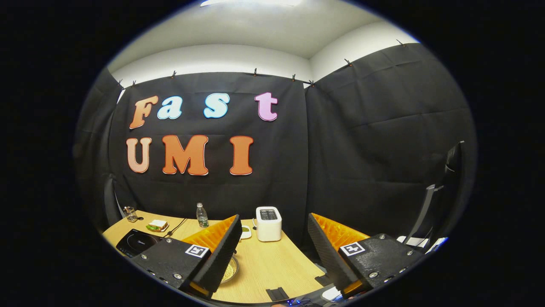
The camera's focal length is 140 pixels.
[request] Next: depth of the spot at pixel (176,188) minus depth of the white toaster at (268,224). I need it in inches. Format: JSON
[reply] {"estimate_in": 8.7}
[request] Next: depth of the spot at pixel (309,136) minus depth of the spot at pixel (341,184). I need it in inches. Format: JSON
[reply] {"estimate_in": 13.8}
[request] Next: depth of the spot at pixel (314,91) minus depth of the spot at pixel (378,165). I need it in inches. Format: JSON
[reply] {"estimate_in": 21.1}
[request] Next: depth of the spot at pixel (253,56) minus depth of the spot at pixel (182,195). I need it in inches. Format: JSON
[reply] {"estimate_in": 12.7}
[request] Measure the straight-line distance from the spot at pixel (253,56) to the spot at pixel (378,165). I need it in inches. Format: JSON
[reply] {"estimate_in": 65.1}
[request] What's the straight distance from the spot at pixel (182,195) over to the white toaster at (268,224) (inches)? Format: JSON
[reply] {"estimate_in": 27.8}
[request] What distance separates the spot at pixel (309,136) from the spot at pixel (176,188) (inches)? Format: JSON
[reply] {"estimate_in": 46.9}
